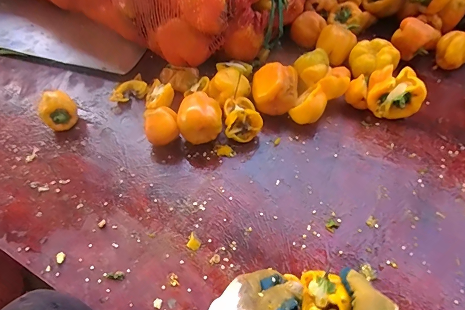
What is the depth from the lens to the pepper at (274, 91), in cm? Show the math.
Edge pixels: (275, 61), (275, 115)
True span parallel to the image plane ≈ 9.0 cm
Apparent span = 115 − 61 = 54 px
Focal length ≈ 320 px
Distance = focal length × true span ÷ apparent span = 320 × 9.0 ÷ 54 = 53.3 cm
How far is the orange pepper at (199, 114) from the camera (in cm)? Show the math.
Edge pixels: (199, 91), (199, 144)
True span parallel to the image plane ≈ 8.4 cm
Apparent span = 144 − 91 = 53 px
Distance = focal length × true span ÷ apparent span = 320 × 8.4 ÷ 53 = 50.7 cm
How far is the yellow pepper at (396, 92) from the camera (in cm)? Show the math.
Edge pixels: (366, 94), (427, 94)
True span parallel to the image plane ≈ 9.8 cm
Apparent span = 427 − 366 = 61 px
Distance = focal length × true span ÷ apparent span = 320 × 9.8 ÷ 61 = 51.4 cm
